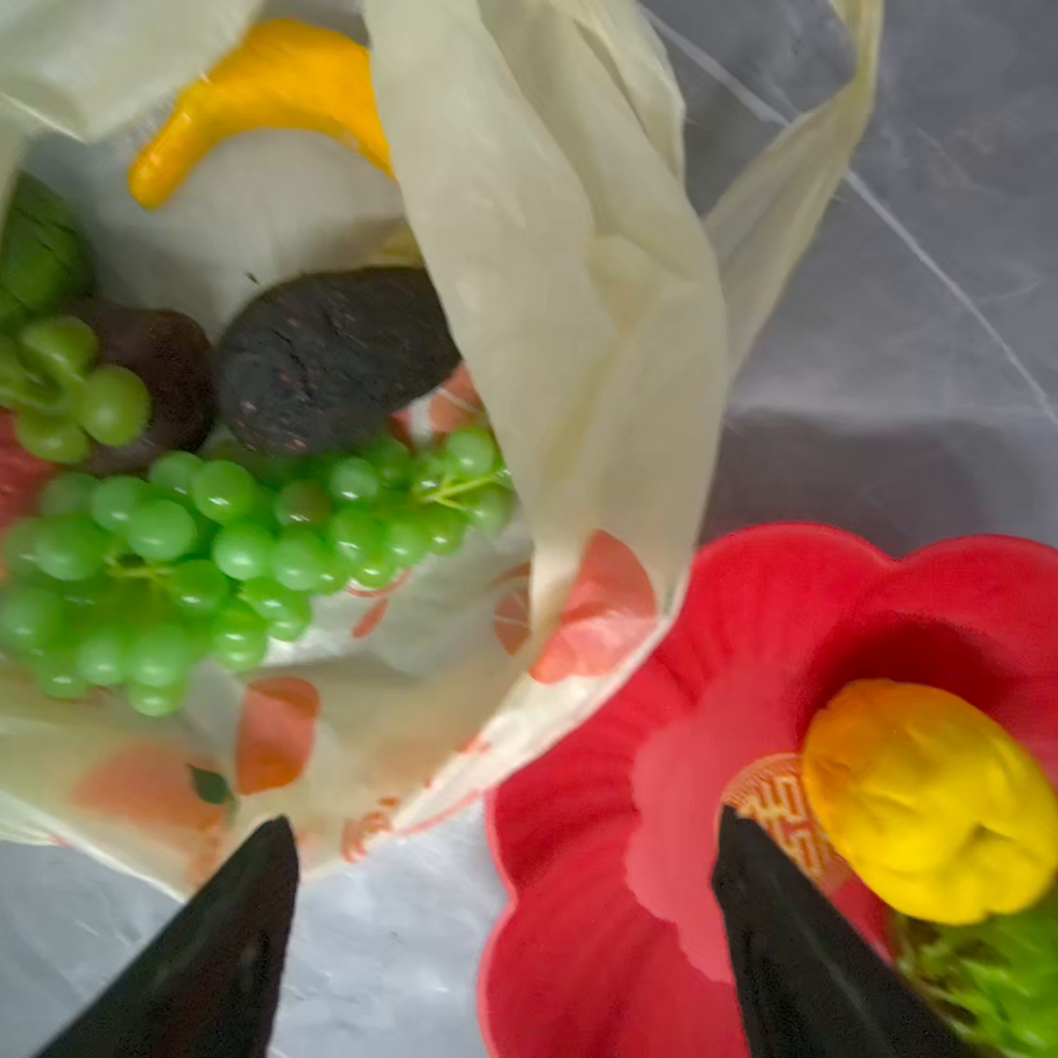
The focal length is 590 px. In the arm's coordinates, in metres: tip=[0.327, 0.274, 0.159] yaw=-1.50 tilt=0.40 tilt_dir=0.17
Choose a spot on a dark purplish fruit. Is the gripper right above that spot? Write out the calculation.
Dark purplish fruit: at (168, 376)
Where the gripper would land: (507, 696)
Offset right in the image: about -0.109 m
Offset up in the image: about 0.085 m
Image right, in the arm's axes = (cos(yaw), sin(yaw)) = (cos(-1.50), sin(-1.50)) = (0.071, -0.997)
Image up, in the arm's axes = (-sin(yaw), cos(yaw)) = (0.997, 0.071)
Move = offset right * image right + offset up * image up = -0.109 * (0.071, -0.997) + 0.085 * (0.997, 0.071) = (0.077, 0.115) m
New position = tip + move = (0.327, 0.274) + (0.077, 0.115) = (0.404, 0.389) m
Distance to move = sqrt(0.077^2 + 0.115^2) = 0.138 m
Lined up (within 0.02 m)? 0.138 >= 0.02, so no
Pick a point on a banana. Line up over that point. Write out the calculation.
Banana: at (261, 100)
Where the gripper would land: (507, 696)
Offset right in the image: about -0.082 m
Offset up in the image: about 0.170 m
Image right, in the arm's axes = (cos(yaw), sin(yaw)) = (cos(-1.50), sin(-1.50)) = (0.071, -0.997)
Image up, in the arm's axes = (-sin(yaw), cos(yaw)) = (0.997, 0.071)
Move = offset right * image right + offset up * image up = -0.082 * (0.071, -0.997) + 0.170 * (0.997, 0.071) = (0.164, 0.094) m
New position = tip + move = (0.327, 0.274) + (0.164, 0.094) = (0.491, 0.368) m
Distance to move = sqrt(0.164^2 + 0.094^2) = 0.189 m
Lined up before moving (within 0.02 m)? 0.189 >= 0.02, so no
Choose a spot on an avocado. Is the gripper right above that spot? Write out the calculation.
Avocado: at (333, 358)
Where the gripper would land: (507, 696)
Offset right in the image: about -0.054 m
Offset up in the image: about 0.089 m
Image right, in the arm's axes = (cos(yaw), sin(yaw)) = (cos(-1.50), sin(-1.50)) = (0.071, -0.997)
Image up, in the arm's axes = (-sin(yaw), cos(yaw)) = (0.997, 0.071)
Move = offset right * image right + offset up * image up = -0.054 * (0.071, -0.997) + 0.089 * (0.997, 0.071) = (0.085, 0.060) m
New position = tip + move = (0.327, 0.274) + (0.085, 0.060) = (0.412, 0.334) m
Distance to move = sqrt(0.085^2 + 0.060^2) = 0.104 m
Lined up (within 0.02 m)? 0.104 >= 0.02, so no
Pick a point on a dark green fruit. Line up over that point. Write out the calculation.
Dark green fruit: at (37, 256)
Where the gripper would land: (507, 696)
Offset right in the image: about -0.149 m
Offset up in the image: about 0.120 m
Image right, in the arm's axes = (cos(yaw), sin(yaw)) = (cos(-1.50), sin(-1.50)) = (0.071, -0.997)
Image up, in the arm's axes = (-sin(yaw), cos(yaw)) = (0.997, 0.071)
Move = offset right * image right + offset up * image up = -0.149 * (0.071, -0.997) + 0.120 * (0.997, 0.071) = (0.109, 0.157) m
New position = tip + move = (0.327, 0.274) + (0.109, 0.157) = (0.436, 0.431) m
Distance to move = sqrt(0.109^2 + 0.157^2) = 0.191 m
Lined up before moving (within 0.02 m)? 0.191 >= 0.02, so no
